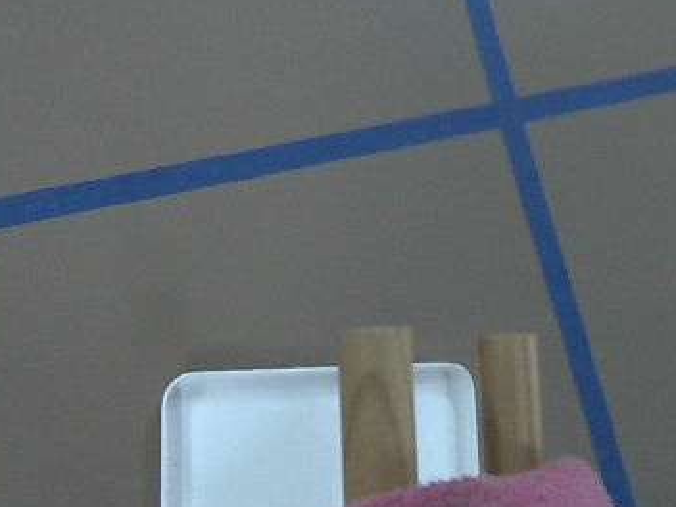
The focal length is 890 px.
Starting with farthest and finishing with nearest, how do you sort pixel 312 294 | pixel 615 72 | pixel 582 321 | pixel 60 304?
pixel 615 72 → pixel 582 321 → pixel 312 294 → pixel 60 304

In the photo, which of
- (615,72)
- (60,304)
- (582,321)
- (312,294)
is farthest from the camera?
(615,72)

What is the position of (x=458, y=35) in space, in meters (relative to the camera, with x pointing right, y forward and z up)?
(0.047, 0.346, 0.085)

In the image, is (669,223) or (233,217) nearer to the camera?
(233,217)

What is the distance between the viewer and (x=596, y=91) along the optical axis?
35.7 cm

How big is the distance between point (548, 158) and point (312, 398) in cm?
13.2

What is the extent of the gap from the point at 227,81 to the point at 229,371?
0.10 m

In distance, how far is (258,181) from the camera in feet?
1.04

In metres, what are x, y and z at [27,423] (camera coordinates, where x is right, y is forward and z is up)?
(-0.097, 0.285, -0.053)

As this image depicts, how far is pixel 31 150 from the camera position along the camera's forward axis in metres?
0.30

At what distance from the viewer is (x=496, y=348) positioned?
0.509 feet

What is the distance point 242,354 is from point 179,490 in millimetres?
48

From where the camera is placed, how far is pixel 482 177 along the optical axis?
0.34 metres

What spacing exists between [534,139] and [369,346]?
0.22m

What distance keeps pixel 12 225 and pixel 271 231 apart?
8.4cm

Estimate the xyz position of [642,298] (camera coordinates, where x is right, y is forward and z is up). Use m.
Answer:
(0.119, 0.345, -0.018)

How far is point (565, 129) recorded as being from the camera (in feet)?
1.15

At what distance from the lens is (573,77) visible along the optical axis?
0.35m

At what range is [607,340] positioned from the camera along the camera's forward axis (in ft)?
1.11

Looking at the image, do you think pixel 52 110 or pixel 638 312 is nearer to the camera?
pixel 52 110

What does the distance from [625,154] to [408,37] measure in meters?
0.10

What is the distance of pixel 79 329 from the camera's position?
11.55 inches

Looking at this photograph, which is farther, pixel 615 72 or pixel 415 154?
pixel 615 72
